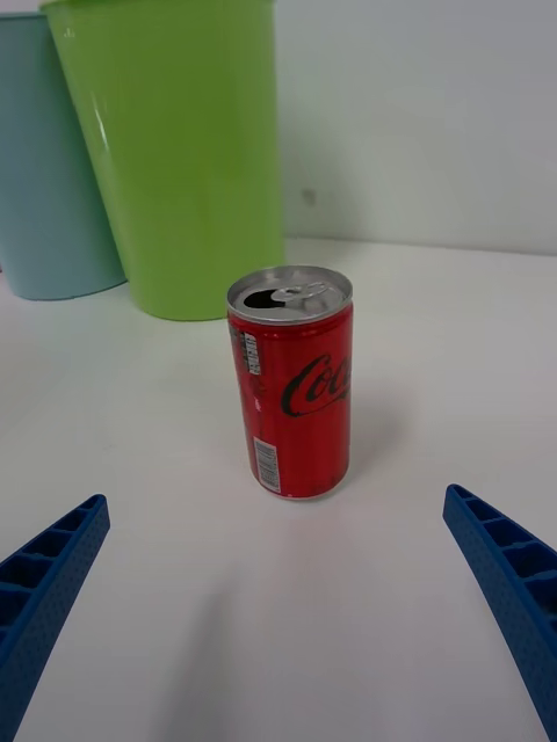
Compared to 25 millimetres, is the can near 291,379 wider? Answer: yes
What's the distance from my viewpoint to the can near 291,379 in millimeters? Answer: ~179 millimetres
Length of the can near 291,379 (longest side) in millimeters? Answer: ~109 millimetres
